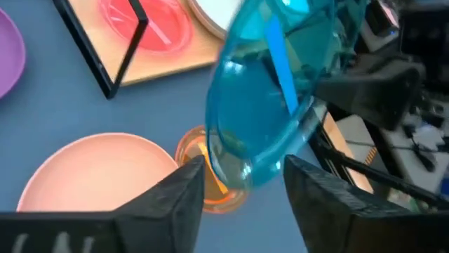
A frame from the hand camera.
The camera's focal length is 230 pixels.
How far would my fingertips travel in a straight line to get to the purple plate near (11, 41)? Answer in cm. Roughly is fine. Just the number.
36
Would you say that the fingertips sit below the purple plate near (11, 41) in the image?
yes
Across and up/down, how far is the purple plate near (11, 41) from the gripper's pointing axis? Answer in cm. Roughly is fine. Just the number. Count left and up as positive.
(29, 6)
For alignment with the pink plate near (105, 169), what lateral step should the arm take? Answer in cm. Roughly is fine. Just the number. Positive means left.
18
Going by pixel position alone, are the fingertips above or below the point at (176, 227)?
above
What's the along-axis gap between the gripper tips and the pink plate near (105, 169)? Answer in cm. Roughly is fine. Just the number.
18
